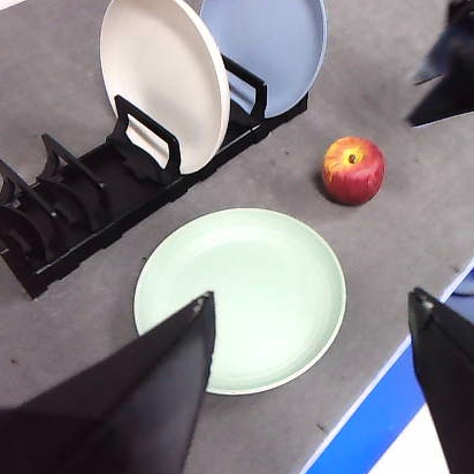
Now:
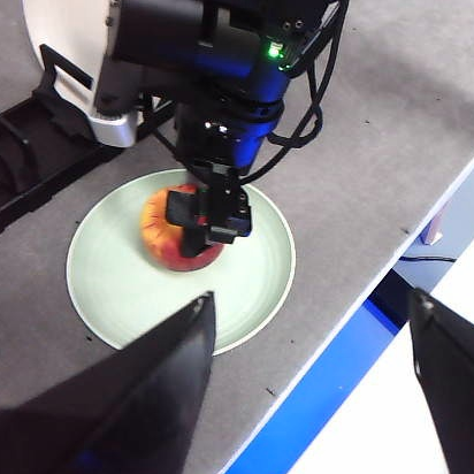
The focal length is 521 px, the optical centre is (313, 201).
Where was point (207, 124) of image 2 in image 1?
moved
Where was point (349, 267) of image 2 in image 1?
[399, 305]
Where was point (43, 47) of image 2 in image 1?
[117, 98]
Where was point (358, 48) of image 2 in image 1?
[407, 88]
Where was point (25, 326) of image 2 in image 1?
[96, 355]
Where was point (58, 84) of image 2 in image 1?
[129, 131]
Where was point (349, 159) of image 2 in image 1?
[398, 197]
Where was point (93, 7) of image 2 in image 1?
[162, 61]
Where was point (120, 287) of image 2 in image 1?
hidden
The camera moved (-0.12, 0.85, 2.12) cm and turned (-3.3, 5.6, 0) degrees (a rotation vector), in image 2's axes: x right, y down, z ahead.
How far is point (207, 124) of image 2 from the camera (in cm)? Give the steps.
Same point in image 1: it moved, so can't triangulate
Estimated depth ≈ 35.6 cm
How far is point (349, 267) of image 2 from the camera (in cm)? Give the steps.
Same point in image 1: (399, 305)
Lens distortion: small
Corrected for the turn = (399, 305) rotated by (3.3, -5.6, 0) degrees = (347, 273)
Disparity in y = 273 - 267 = 6 px, too small to triangulate
Estimated depth ≈ 51.9 cm
